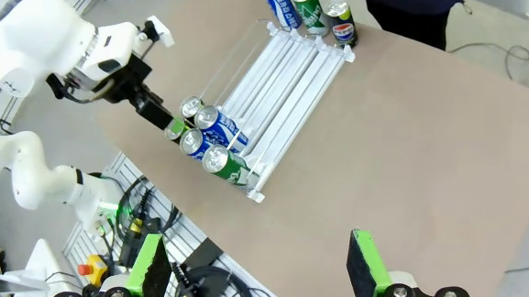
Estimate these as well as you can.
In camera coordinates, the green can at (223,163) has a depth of 56.9 cm.
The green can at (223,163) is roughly 4.6 cm across.
